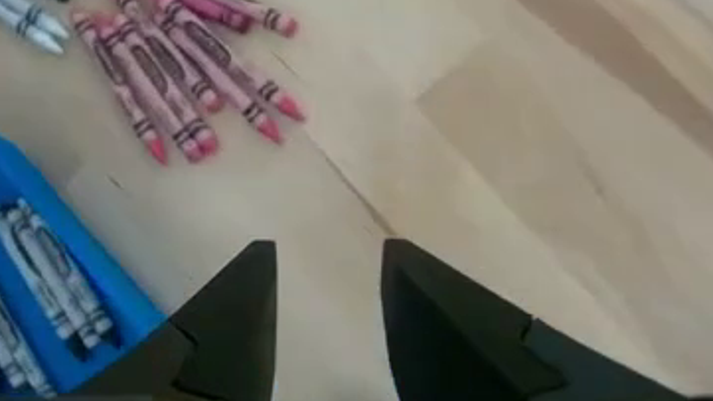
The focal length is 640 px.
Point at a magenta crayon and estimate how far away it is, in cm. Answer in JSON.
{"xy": [188, 121], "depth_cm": 30.5}
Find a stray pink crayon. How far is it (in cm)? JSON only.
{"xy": [180, 68], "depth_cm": 30.7}
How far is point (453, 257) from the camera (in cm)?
28.8
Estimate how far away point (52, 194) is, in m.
0.307
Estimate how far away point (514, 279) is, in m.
0.283
